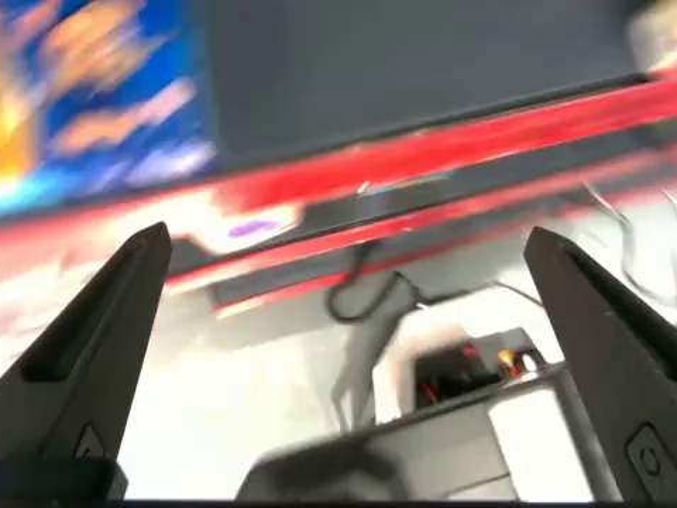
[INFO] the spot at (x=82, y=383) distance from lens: 7.6 centimeters
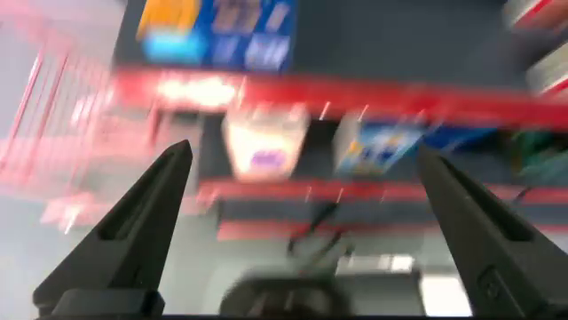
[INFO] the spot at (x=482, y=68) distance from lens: 38.9 centimeters
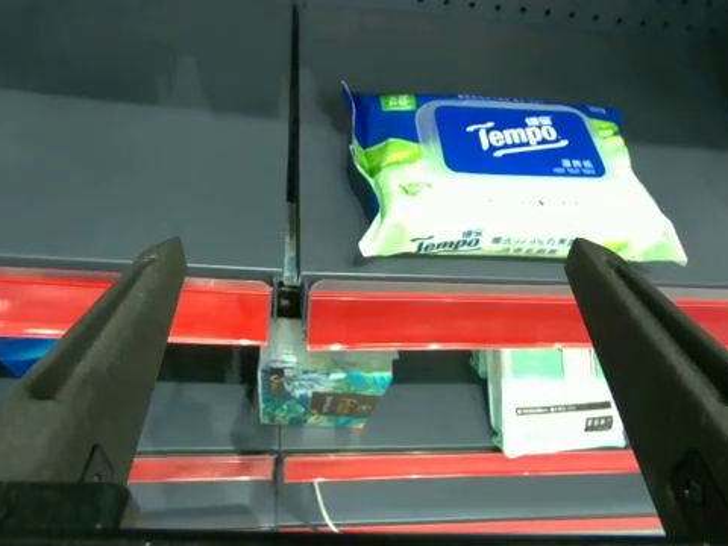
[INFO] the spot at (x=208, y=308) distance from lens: 27.1 centimeters
